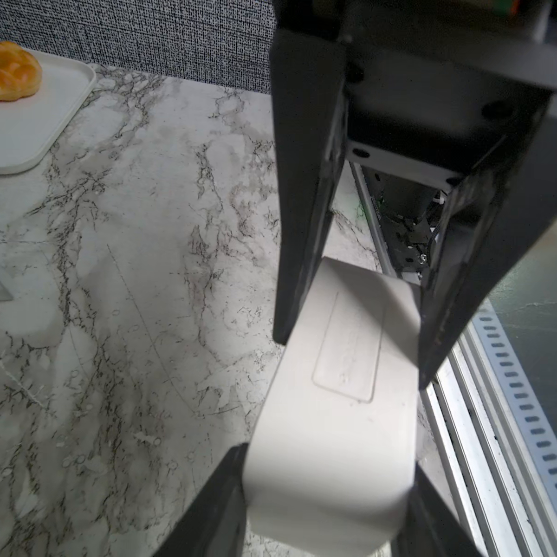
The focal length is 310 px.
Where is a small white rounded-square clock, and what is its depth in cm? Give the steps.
Position in the image: (340, 385)
Edge pixels: (269, 390), (415, 435)
Apparent span = sqrt((415 - 269)^2 + (435 - 390)^2) = 153 px
True span ≈ 3.6 cm
Depth = focal length * true span / apparent span = 310 * 3.6 / 153 = 7.3 cm
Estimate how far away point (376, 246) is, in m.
0.390
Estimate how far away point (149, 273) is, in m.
0.293
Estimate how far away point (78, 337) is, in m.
0.248
